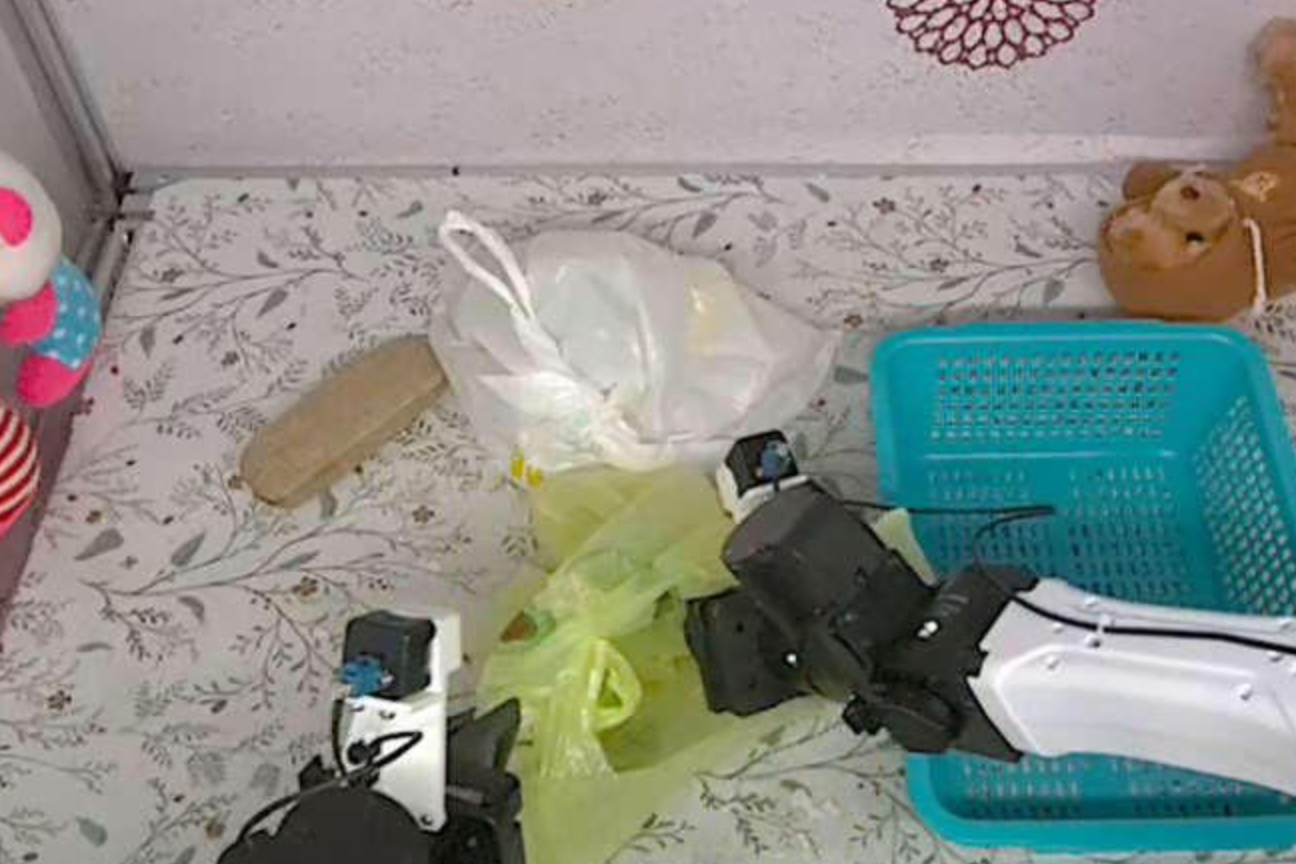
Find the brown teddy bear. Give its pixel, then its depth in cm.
(1185, 249), 107.5 cm
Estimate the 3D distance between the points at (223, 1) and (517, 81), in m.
0.232
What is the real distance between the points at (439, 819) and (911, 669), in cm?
21.6
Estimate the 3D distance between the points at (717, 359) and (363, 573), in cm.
28.0
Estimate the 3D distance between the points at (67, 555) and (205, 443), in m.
0.117
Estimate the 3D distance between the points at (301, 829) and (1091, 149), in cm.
93.7
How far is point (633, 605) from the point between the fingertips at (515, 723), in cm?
8.3
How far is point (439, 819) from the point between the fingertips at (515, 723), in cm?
10.5
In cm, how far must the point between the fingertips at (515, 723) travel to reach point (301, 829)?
21.2
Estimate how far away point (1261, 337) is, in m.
1.138
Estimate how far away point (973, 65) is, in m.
1.215
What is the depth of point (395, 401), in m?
1.059
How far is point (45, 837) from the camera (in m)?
0.890
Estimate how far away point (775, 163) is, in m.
1.276
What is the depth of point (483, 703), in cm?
72.5
